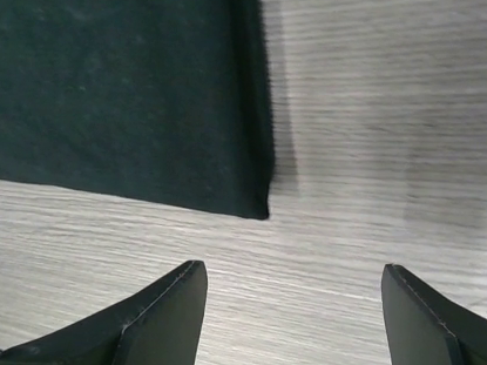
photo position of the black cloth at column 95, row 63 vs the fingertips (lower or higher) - Higher.
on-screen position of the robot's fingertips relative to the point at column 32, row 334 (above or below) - Above.
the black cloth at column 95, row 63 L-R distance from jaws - 7.0 cm left.
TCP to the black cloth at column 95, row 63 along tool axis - 6.4 cm.
